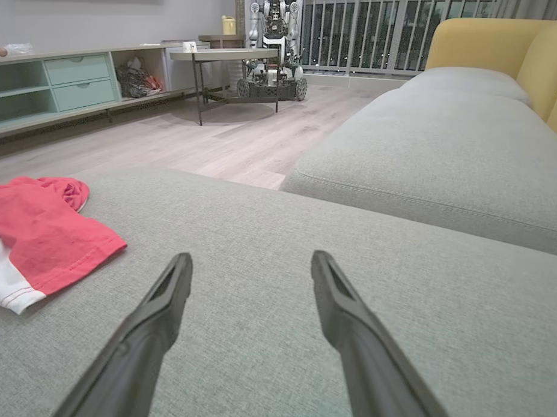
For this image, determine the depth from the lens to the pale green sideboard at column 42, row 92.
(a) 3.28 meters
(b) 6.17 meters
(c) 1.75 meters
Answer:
c
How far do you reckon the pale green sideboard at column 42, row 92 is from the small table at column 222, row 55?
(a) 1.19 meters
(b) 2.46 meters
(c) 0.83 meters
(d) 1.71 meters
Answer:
a
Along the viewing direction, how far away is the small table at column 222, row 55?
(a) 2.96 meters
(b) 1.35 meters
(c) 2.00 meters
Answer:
c
